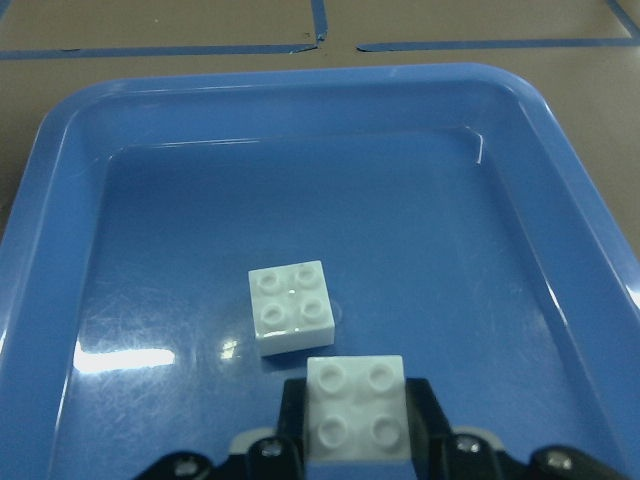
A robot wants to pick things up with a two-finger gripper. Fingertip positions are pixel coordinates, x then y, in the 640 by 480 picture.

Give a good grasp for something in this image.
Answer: [[228, 323], [351, 303]]

